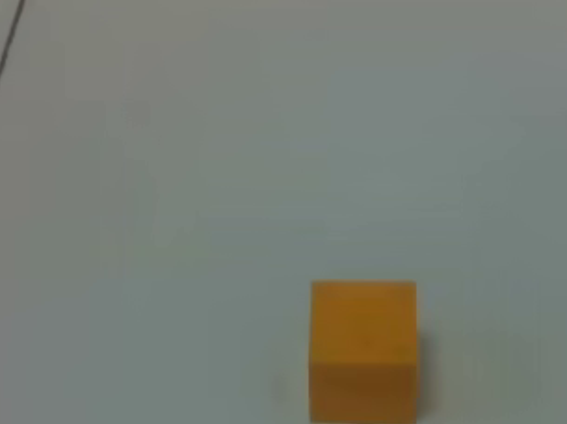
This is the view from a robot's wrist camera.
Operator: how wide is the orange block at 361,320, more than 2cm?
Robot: yep
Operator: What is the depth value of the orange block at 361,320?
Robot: 42.6cm
